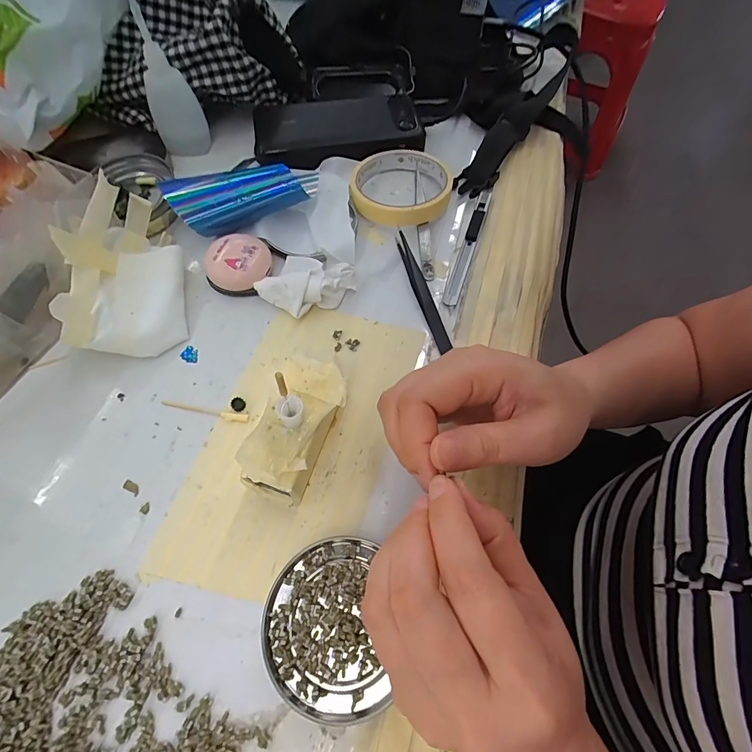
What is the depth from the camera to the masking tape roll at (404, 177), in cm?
35.2
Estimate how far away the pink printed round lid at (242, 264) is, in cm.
30.6
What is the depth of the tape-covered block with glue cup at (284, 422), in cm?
23.5
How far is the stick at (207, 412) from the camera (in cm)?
26.1
